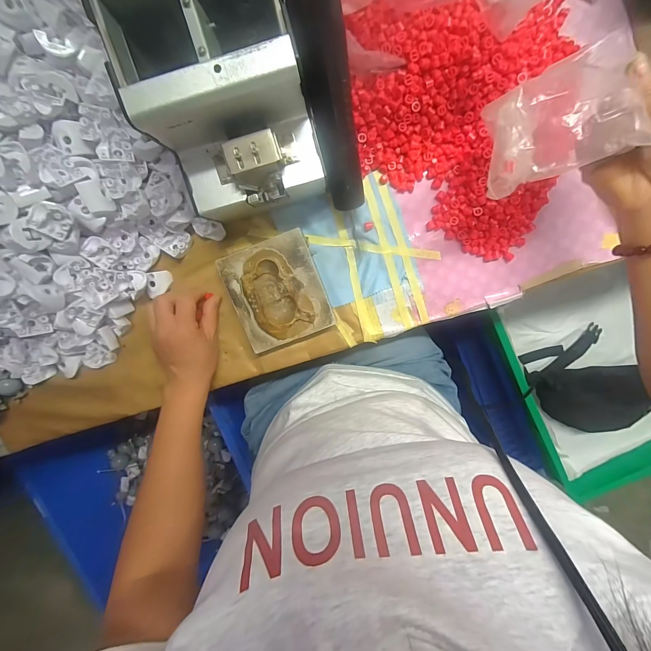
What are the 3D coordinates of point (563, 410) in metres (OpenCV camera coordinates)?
(0.503, 0.177, 0.657)

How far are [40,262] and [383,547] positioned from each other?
1.354ft

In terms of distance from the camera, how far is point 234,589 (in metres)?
0.17

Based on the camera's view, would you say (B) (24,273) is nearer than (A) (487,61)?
No

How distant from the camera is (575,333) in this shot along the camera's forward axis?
67.3cm

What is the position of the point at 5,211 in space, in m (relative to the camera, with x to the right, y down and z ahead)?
(-0.304, -0.110, 0.303)

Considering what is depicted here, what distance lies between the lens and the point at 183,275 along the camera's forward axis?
377 mm

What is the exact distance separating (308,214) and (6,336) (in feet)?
1.25

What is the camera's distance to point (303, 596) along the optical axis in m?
0.16

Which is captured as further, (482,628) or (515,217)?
(515,217)

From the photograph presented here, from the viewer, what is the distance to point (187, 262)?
14.71 inches

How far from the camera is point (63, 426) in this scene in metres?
0.44

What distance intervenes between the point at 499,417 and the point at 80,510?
3.289 ft

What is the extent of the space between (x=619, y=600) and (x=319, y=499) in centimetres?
14.7

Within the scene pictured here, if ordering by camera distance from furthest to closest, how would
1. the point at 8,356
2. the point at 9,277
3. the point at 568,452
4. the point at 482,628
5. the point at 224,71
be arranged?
the point at 568,452, the point at 8,356, the point at 9,277, the point at 224,71, the point at 482,628

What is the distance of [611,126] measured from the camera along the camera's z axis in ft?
0.68

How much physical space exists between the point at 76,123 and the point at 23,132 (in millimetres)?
46

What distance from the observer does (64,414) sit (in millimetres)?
429

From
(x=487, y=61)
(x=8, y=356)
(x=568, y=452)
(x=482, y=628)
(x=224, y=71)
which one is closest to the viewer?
(x=482, y=628)

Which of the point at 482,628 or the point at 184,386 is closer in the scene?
the point at 482,628

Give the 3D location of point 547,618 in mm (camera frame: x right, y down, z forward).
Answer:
(100, 131, 145)

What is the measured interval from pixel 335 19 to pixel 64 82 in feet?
0.87

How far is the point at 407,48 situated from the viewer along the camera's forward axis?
0.30 metres
